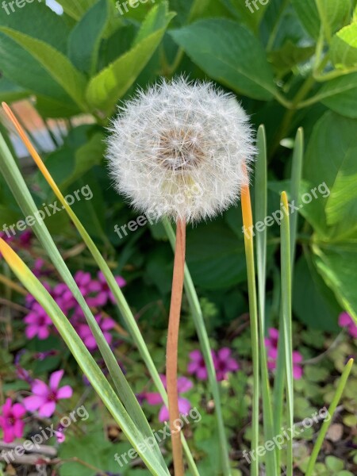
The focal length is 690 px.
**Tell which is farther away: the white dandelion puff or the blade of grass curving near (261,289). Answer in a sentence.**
It would be the blade of grass curving.

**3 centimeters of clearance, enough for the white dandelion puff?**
no

